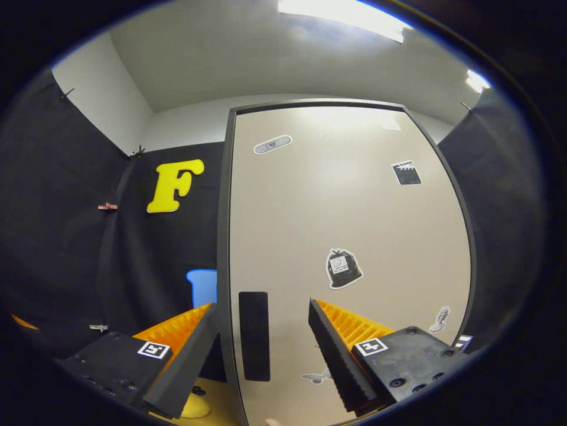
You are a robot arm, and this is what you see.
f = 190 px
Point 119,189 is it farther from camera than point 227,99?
no

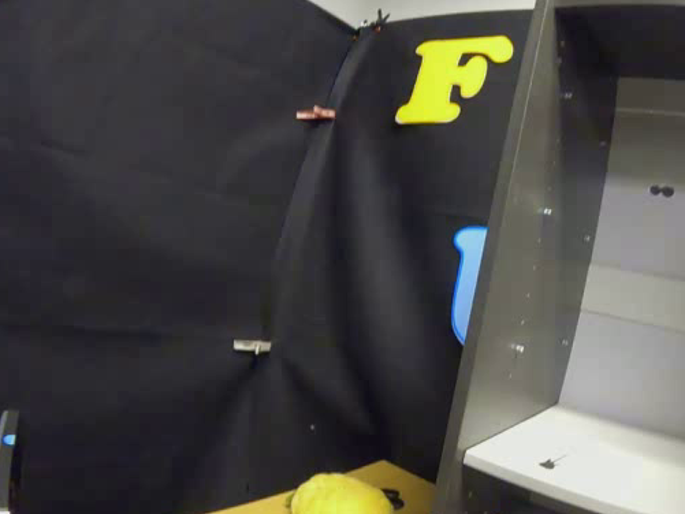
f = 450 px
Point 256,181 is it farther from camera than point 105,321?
yes

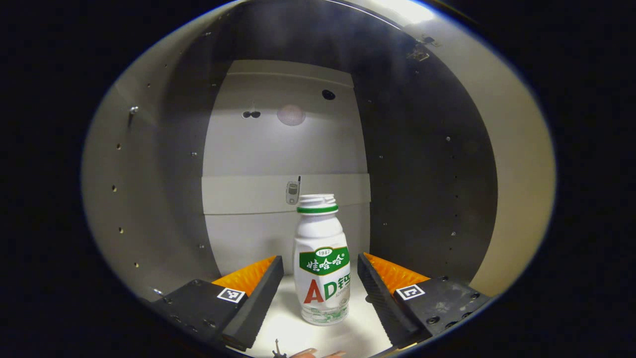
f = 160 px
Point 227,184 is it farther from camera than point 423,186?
yes

